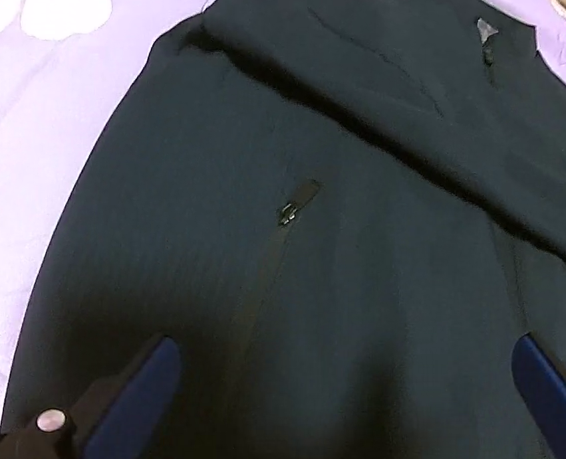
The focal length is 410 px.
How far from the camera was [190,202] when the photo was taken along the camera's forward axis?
188 millimetres

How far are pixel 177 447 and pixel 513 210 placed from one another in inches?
9.42

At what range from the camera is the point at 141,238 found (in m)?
0.172

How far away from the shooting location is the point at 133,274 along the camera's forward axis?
0.163 metres

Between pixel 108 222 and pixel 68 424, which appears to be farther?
pixel 108 222

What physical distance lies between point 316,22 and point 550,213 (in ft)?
0.733

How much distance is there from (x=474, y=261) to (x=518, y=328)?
0.052 meters

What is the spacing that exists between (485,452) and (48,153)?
268 millimetres

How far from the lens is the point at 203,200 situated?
191mm

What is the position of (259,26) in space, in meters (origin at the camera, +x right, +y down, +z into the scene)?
(-0.019, -0.131, 0.242)

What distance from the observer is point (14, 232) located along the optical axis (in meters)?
0.159

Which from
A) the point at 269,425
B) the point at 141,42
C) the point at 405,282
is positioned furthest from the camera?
the point at 141,42

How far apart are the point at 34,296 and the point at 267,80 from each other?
18.0cm

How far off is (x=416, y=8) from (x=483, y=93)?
11.2 centimetres

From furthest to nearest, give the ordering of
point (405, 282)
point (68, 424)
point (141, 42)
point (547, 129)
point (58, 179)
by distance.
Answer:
1. point (547, 129)
2. point (141, 42)
3. point (405, 282)
4. point (58, 179)
5. point (68, 424)

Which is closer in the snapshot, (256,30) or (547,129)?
(256,30)

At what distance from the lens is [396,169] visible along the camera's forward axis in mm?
244

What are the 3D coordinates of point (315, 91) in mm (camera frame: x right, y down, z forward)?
(18, -83, 237)

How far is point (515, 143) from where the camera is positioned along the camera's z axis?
0.322m

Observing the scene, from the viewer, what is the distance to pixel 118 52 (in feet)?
0.739

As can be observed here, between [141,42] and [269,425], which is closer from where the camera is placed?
[269,425]

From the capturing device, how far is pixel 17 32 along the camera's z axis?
0.205 meters

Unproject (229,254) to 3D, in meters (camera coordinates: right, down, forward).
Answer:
(-0.024, 0.011, 0.183)
